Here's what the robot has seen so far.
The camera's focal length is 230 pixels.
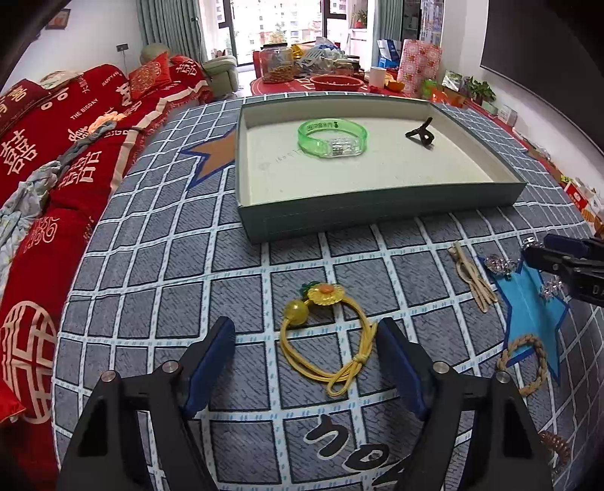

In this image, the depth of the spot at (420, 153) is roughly 0.224 m.
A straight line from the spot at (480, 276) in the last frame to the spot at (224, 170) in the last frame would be 0.247 m long.
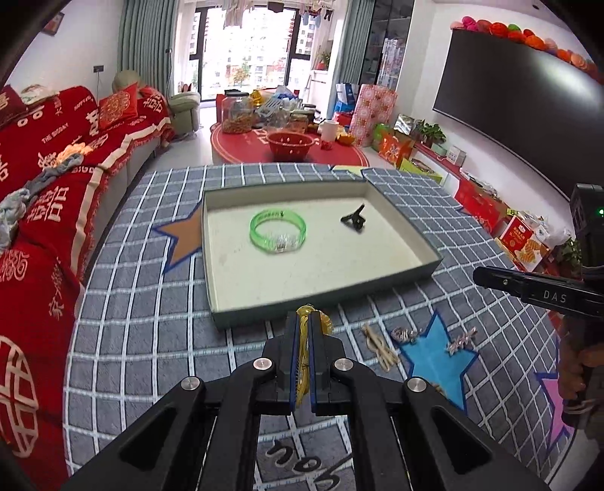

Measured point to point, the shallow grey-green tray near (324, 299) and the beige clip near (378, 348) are 0.076 m apart.
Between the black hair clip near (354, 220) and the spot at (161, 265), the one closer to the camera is the spot at (161, 265).
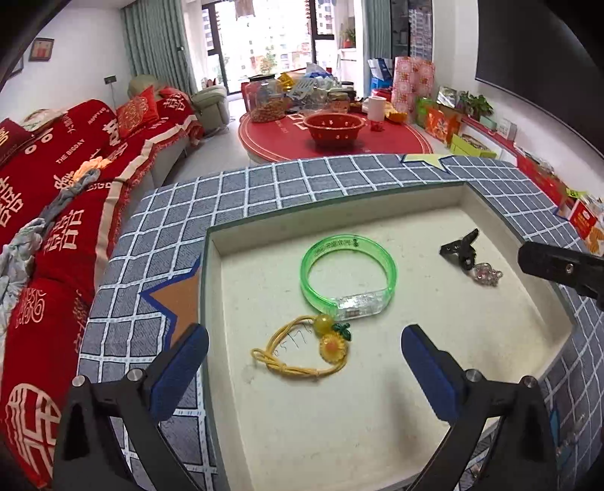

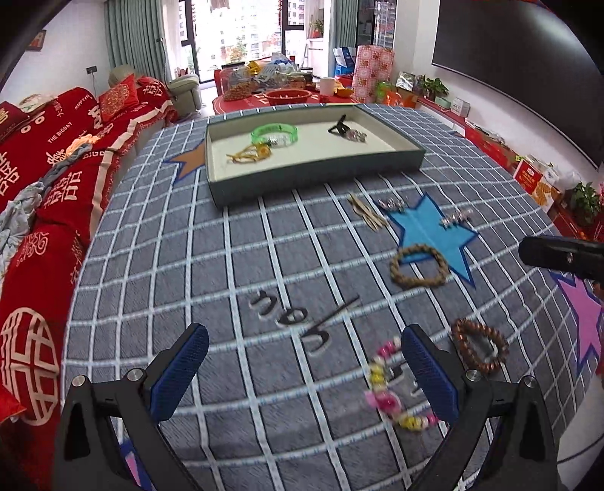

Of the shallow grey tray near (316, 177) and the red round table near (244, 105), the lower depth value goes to the shallow grey tray.
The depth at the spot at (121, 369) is 0.131 m.
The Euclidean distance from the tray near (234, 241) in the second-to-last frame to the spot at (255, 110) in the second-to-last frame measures 0.903 m.
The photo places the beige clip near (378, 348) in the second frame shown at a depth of 0.214 m.
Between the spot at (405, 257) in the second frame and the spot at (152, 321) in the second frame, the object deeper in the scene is the spot at (405, 257) in the second frame.
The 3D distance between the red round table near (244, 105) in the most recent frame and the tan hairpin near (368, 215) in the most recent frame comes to 0.963 m.
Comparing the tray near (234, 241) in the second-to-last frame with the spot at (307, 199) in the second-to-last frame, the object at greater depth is the spot at (307, 199) in the second-to-last frame.
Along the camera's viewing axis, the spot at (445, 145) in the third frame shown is 1.630 m out.
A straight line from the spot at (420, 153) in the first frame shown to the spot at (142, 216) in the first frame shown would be 0.303 m long.
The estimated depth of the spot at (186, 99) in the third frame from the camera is 1.475 m.
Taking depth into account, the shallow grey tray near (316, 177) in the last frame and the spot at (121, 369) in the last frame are 0.274 m apart.
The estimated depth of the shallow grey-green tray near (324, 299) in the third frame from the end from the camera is 0.227 m.
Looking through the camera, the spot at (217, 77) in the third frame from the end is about 3.138 m away.
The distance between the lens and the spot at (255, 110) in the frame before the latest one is 0.840 m.
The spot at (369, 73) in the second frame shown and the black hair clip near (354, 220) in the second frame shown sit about 3.291 m from each other.
